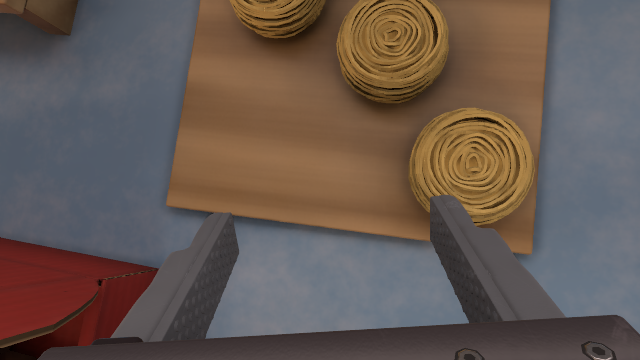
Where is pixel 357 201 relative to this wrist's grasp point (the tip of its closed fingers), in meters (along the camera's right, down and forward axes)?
(0.019, -0.005, 0.087)

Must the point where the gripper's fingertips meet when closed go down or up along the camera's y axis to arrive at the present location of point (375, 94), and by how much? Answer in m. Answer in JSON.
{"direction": "up", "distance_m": 0.071}

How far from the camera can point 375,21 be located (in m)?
0.227

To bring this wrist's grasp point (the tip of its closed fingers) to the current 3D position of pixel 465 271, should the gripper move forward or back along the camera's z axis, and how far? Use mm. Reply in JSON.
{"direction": "back", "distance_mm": 49}

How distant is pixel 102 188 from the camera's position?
0.293m

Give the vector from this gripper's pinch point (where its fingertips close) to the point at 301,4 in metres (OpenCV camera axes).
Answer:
(-0.016, -0.128, 0.078)

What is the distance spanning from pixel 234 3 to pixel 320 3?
5.5 cm

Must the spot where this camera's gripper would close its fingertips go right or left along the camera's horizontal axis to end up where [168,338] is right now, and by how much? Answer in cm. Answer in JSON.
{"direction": "left", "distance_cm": 4.3}

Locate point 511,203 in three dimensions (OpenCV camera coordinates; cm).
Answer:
(10.1, 1.2, 20.5)

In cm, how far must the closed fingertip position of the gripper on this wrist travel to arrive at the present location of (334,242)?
9.9

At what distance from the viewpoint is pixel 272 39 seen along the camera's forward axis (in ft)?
0.898

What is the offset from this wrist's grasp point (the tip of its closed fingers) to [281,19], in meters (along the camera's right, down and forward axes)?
(-0.029, -0.122, 0.086)

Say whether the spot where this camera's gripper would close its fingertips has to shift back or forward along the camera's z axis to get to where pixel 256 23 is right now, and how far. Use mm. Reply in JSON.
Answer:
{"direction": "forward", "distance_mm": 86}

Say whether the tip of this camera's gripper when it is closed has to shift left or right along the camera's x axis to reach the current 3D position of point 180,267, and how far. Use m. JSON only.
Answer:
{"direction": "left", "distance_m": 0.049}

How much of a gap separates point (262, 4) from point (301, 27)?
3.2 cm

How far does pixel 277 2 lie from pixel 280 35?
0.028m

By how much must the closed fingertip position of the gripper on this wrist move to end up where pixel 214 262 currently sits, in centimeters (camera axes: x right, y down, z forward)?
(-4.2, 1.0, -2.7)

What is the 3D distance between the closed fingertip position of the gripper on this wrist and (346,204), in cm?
8.9

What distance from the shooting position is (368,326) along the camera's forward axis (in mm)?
249

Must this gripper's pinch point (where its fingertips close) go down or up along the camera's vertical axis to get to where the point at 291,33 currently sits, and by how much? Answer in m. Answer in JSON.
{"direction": "up", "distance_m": 0.117}
